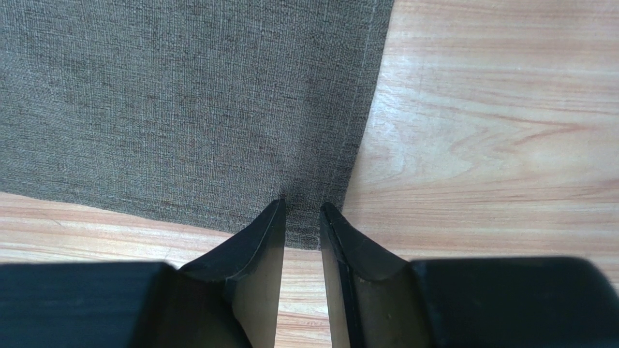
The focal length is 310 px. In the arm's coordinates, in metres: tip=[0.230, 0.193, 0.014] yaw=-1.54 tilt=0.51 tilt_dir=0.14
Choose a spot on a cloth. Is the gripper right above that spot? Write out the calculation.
Cloth: at (185, 104)
Spot straight below the gripper: (305, 205)
Gap right in the picture ≈ -0.051 m
Gap up in the picture ≈ 0.050 m
Picture right, in the arm's axes = (cos(yaw), sin(yaw)) = (cos(-1.54), sin(-1.54)) = (0.031, -1.000)
Picture up, in the arm's axes = (-sin(yaw), cos(yaw)) = (1.000, 0.031)
Move = gap right × picture right + gap up × picture up = -0.051 × (0.031, -1.000) + 0.050 × (1.000, 0.031) = (0.048, 0.053) m
New position = tip + move = (0.230, 0.193) + (0.048, 0.053) = (0.278, 0.246) m
Distance to move = √(0.048² + 0.053²) = 0.072 m
Lined up (within 0.02 m)? 0.072 ≥ 0.02, so no
